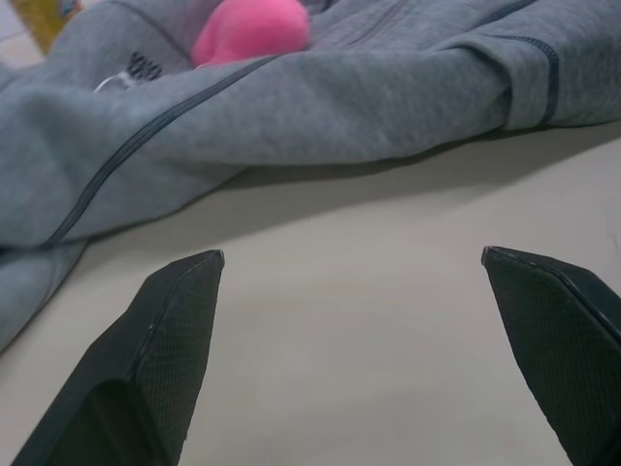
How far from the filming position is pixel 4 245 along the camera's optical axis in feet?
0.605

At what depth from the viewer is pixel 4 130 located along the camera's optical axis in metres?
0.174

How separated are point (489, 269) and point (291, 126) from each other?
124mm

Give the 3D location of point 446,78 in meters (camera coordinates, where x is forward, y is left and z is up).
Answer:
(0.189, -0.068, 0.078)

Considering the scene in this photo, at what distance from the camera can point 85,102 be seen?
7.05 inches

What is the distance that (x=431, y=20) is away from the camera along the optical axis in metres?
0.249

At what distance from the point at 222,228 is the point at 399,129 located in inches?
4.30

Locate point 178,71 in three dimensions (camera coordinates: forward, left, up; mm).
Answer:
(299, 104, 128)

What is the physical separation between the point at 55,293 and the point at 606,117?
32.7 centimetres

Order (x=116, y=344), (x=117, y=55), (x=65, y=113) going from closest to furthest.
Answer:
(x=116, y=344)
(x=65, y=113)
(x=117, y=55)

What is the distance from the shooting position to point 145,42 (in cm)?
27.3

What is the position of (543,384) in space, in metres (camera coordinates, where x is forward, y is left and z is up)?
(0.077, -0.047, -0.031)

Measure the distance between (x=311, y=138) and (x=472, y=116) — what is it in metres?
0.087

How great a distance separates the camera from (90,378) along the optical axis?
5.7 centimetres

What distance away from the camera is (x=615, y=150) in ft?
0.711

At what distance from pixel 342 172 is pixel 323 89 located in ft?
0.178

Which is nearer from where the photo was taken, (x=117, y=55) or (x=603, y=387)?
(x=603, y=387)

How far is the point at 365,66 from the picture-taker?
0.187 metres

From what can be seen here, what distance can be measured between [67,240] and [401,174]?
18.7 centimetres

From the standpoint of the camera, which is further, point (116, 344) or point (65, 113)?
point (65, 113)

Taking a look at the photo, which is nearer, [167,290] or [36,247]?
[167,290]

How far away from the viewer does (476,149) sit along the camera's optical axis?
0.751ft

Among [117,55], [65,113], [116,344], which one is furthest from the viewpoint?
[117,55]
